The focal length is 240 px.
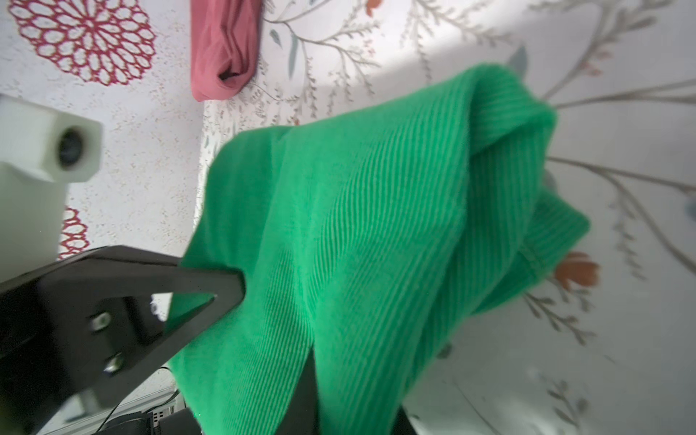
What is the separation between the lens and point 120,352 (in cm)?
11.8

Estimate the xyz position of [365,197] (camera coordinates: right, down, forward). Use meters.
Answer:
(0.007, -0.005, 0.082)

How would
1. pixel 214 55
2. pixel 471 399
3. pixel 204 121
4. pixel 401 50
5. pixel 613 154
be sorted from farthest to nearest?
pixel 204 121, pixel 214 55, pixel 401 50, pixel 471 399, pixel 613 154

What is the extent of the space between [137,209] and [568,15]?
67.6 cm

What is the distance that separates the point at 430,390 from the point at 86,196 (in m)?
0.644

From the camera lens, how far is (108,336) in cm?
11.5

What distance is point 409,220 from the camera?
7.3cm

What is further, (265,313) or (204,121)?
(204,121)

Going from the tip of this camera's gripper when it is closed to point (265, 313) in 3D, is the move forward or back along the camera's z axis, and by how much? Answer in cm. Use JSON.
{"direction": "forward", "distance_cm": 1.8}

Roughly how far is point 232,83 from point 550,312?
32.8 cm

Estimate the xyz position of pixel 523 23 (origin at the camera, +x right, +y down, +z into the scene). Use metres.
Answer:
(0.067, -0.067, 0.092)

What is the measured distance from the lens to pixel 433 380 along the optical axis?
0.116 m

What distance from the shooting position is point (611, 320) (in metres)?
0.074

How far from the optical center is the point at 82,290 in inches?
4.15

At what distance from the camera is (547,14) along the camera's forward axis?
0.284 ft

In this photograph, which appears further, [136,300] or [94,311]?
[136,300]

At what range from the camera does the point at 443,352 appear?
0.369 ft

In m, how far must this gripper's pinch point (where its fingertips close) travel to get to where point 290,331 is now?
0.025

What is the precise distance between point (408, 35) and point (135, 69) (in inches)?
21.79

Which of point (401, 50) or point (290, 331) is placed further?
point (401, 50)

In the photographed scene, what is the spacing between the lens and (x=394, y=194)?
0.077m

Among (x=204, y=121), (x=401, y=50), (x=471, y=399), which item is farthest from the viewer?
(x=204, y=121)

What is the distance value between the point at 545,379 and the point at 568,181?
65 millimetres

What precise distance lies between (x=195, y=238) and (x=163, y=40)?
0.522 meters

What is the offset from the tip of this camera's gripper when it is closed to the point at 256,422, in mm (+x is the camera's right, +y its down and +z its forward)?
(-36, 31, 6)

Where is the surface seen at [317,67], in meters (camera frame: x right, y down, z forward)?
(-0.023, -0.107, 0.193)

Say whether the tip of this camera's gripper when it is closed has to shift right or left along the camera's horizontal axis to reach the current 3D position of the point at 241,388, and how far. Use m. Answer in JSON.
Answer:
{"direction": "left", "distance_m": 0.046}
